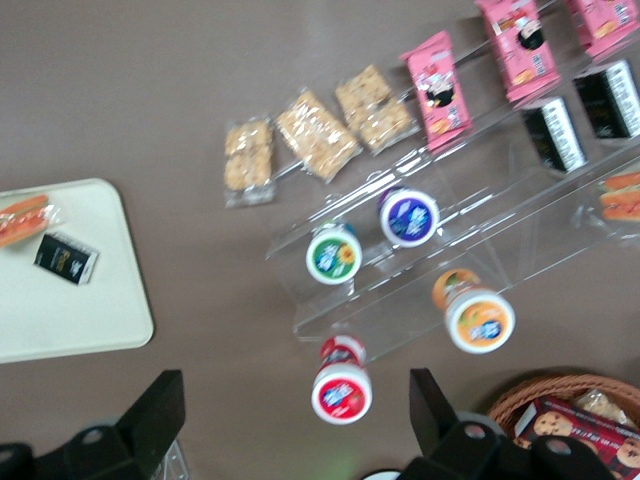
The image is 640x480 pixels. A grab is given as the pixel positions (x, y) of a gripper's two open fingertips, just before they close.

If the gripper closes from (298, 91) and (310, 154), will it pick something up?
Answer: No

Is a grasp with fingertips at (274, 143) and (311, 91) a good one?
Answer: No

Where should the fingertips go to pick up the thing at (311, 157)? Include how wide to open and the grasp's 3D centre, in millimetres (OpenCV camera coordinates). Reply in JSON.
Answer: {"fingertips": [[304, 172], [341, 116]], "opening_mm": 89, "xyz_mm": [-3, -127, 513]}

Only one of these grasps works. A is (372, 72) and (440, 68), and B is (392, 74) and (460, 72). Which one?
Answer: B

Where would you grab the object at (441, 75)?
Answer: [[400, 107], [464, 79]]

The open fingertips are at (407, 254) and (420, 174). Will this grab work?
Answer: Yes

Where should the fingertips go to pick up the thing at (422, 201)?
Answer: [[379, 240], [432, 188]]

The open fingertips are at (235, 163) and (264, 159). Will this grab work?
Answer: No

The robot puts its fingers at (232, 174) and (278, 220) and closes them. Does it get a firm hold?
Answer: No

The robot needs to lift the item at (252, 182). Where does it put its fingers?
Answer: [[220, 164], [280, 158]]

